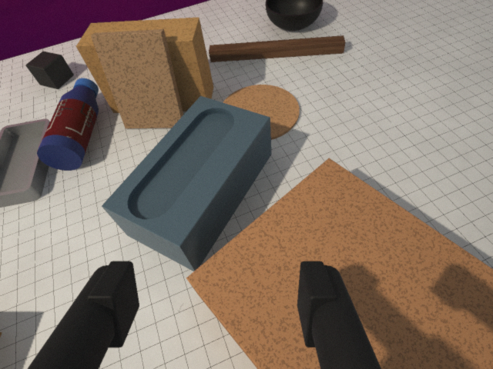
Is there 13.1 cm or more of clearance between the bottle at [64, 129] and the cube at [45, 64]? nope
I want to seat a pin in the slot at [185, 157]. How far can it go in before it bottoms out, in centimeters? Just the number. 0.8
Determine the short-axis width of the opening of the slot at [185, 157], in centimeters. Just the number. 4.3
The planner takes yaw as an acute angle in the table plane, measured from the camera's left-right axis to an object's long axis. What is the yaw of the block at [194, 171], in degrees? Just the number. 61
